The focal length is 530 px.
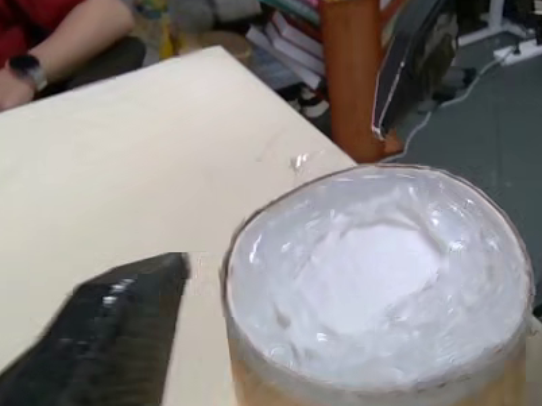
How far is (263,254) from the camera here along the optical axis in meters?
0.100

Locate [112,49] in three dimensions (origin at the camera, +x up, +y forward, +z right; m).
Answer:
(0.276, 1.006, -0.281)

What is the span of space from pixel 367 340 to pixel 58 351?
45mm

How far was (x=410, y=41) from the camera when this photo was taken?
164mm

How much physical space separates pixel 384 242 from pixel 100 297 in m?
0.050

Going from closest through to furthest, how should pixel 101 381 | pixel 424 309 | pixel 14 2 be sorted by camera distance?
pixel 101 381
pixel 424 309
pixel 14 2

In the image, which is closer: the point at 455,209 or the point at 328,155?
the point at 455,209

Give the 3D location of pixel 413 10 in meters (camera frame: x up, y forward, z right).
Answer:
(0.064, 0.175, 0.047)

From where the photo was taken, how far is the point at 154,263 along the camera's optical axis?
95 mm

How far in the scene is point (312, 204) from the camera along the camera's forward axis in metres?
0.107

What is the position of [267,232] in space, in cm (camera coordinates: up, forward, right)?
(-0.6, 10.4, 0.0)

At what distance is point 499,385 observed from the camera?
84 mm

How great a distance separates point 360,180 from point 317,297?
29 mm

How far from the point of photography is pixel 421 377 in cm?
7.7

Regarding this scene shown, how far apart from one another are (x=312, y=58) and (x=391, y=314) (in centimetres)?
134.2

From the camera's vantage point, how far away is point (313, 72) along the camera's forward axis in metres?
1.392

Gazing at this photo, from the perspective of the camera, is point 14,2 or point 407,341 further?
point 14,2

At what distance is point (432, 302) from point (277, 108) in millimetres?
403

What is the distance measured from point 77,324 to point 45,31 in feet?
3.466

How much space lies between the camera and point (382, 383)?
0.078 metres

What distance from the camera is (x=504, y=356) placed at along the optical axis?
8.2 cm

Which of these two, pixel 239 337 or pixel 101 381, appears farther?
pixel 239 337

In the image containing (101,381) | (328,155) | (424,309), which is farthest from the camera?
(328,155)
